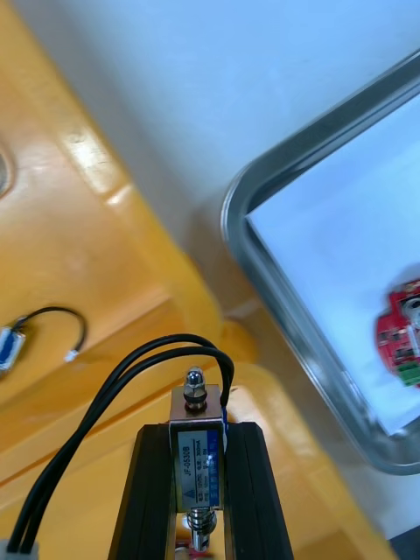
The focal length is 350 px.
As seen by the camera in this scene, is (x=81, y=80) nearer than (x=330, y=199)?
Yes

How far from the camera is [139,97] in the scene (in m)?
0.198

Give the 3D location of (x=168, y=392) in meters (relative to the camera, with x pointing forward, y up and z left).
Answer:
(0.179, -0.063, 0.017)

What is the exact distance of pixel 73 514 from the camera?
0.285m

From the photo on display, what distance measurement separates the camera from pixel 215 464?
9.4 cm

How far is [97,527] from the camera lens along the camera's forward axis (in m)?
0.290

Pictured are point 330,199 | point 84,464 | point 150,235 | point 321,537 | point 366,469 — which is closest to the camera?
point 150,235

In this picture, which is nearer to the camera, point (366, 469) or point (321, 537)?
point (366, 469)

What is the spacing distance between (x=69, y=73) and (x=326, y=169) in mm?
161

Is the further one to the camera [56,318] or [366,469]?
[366,469]

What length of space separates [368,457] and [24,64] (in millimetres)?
308

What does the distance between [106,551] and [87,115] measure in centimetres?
35.0

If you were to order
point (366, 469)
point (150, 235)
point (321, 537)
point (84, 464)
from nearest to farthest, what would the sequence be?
point (150, 235) → point (84, 464) → point (366, 469) → point (321, 537)

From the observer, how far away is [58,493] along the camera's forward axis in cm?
27.8

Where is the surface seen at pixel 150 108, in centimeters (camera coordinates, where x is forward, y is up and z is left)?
(20.0, 9.6, 3.0)

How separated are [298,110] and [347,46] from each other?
4.3cm

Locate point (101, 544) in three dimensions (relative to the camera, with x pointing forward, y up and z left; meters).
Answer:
(0.296, -0.238, 0.087)

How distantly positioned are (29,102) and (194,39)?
10.5cm

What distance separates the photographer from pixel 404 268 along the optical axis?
23.3 centimetres

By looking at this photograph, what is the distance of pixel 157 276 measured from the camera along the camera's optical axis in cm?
15.9

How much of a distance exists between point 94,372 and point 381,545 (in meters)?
0.214

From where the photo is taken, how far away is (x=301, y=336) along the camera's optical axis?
0.704 feet

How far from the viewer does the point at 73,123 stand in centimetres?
13.9
